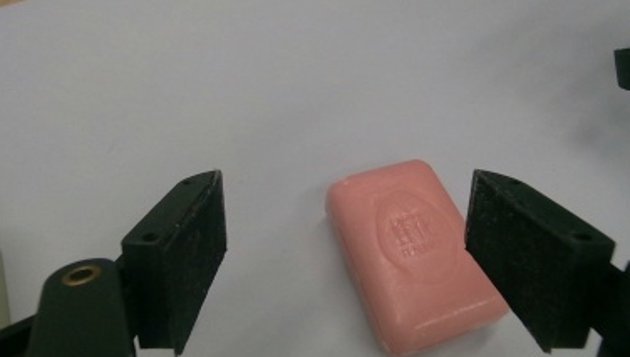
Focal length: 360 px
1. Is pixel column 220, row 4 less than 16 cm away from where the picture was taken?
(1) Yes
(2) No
2
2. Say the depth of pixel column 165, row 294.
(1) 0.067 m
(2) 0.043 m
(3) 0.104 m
1
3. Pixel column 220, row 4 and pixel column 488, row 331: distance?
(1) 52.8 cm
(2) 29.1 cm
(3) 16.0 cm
2
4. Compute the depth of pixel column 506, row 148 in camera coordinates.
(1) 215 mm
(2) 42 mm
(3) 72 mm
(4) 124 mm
1
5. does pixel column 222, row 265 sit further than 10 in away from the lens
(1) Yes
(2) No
2
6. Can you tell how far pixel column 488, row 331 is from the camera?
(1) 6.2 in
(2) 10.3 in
1
